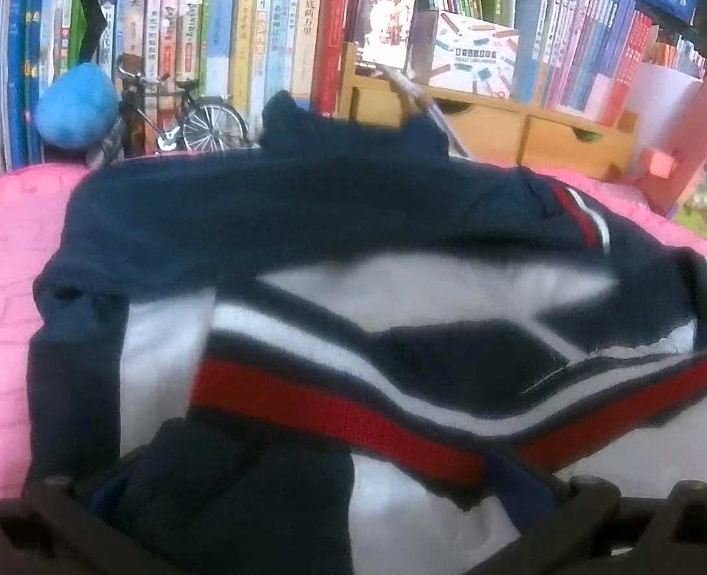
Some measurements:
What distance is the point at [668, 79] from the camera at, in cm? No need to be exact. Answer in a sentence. I'd say 59 cm.
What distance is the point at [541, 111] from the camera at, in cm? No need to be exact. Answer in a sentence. I'd say 59 cm.
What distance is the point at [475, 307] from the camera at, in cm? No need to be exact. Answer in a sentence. I'd say 24 cm.
